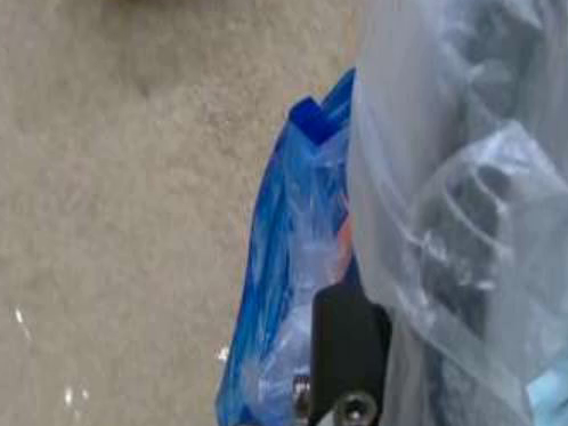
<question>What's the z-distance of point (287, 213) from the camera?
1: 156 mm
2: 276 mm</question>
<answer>1</answer>
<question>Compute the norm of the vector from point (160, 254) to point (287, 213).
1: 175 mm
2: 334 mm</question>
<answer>2</answer>
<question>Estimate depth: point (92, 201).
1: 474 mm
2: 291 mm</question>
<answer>1</answer>
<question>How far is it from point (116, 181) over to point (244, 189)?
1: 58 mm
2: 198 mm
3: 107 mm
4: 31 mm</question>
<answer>3</answer>
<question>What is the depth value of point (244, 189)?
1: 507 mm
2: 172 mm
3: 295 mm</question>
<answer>1</answer>
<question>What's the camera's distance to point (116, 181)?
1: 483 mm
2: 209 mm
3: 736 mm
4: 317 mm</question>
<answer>1</answer>
